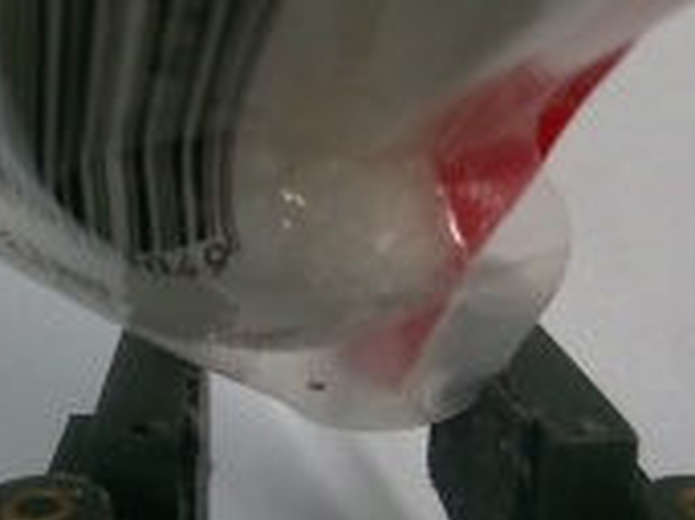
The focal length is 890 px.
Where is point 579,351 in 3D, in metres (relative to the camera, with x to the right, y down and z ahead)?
(0.036, 0.015, 0.144)

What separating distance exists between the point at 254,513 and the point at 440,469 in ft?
0.127

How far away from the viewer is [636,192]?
0.165 meters

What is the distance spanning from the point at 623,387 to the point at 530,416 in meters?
0.067

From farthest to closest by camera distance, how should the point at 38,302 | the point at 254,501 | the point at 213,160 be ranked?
the point at 38,302, the point at 254,501, the point at 213,160

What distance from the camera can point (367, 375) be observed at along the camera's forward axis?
0.075 m

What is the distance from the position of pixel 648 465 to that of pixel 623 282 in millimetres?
34

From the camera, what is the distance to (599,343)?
0.145 metres

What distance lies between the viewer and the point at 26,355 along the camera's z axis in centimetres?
14.5

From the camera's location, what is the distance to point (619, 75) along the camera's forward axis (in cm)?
18.5

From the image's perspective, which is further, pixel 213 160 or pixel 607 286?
pixel 607 286

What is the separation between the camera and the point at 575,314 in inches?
5.83

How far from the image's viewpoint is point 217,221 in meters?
0.060

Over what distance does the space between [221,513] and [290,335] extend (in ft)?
0.229

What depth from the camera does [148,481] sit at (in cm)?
7.1

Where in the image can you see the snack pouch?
(245,83)

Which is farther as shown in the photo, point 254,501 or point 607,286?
point 607,286

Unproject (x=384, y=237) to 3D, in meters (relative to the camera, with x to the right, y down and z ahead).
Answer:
(0.002, -0.001, 0.062)
